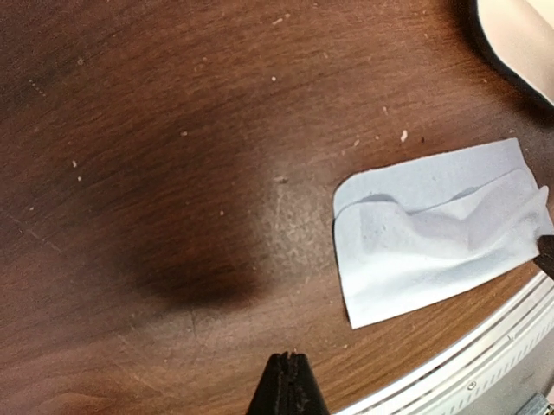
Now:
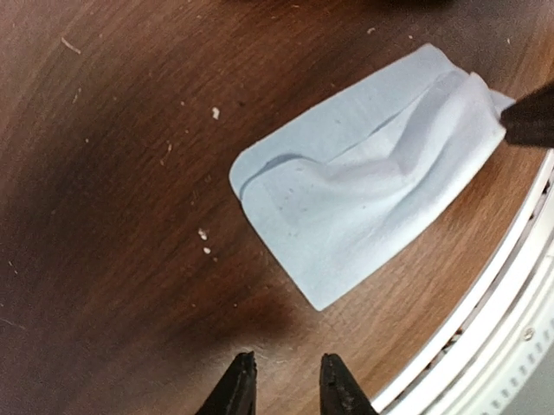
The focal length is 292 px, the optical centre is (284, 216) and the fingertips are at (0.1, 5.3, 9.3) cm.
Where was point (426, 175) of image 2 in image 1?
[483, 255]
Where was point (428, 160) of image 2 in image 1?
[489, 245]
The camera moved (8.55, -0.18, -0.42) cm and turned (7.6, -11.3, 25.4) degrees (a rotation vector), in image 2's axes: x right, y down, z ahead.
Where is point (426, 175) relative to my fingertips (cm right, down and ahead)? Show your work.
In image 1: (483, 255)
Lens distortion: too large to triangulate
Depth by eye ~ 11.1 cm
Right of the camera ~ 5.9 cm
Down from the camera ~ -1.7 cm
From the fingertips = (right, down, depth) - fingertips = (5.9, -1.7, 11.1) - (0.1, 5.3, 9.3) = (5.8, -7.0, 1.8) cm
Between the fingers? no
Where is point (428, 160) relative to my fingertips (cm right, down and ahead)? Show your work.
In image 1: (489, 245)
Lens distortion: too large to triangulate
Depth by eye ~ 11.0 cm
Right of the camera ~ 6.0 cm
Down from the camera ~ -2.3 cm
From the fingertips = (right, down, depth) - fingertips = (6.0, -2.3, 11.0) - (0.1, 5.3, 9.3) = (5.9, -7.6, 1.7) cm
Between the fingers? no
